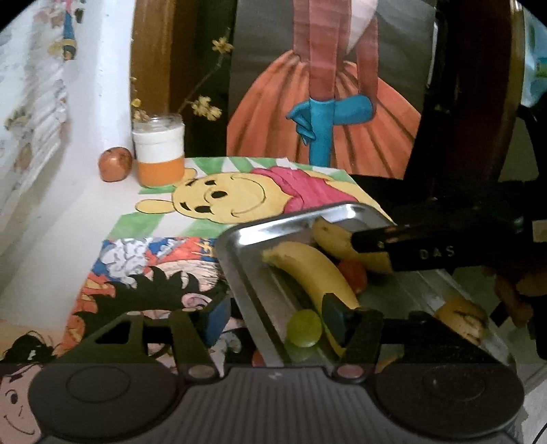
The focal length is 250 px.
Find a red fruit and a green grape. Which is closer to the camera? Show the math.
Red fruit: pixel (354, 275), depth ≈ 20.4 cm
Green grape: pixel (304, 328), depth ≈ 16.3 cm
Comparison: 16.3 < 20.4
Closer: green grape
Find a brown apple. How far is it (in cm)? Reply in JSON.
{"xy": [115, 164], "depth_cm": 34.6}
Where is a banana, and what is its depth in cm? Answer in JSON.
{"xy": [308, 270], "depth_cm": 19.6}
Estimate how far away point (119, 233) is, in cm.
25.4
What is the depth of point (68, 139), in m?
0.269
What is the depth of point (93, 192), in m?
0.329
